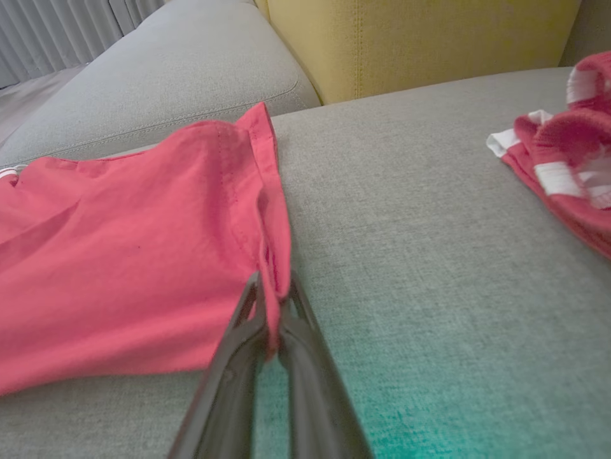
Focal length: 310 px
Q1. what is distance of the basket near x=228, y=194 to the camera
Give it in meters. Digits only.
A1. no basket in this image

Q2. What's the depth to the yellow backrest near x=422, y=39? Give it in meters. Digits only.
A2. 0.393

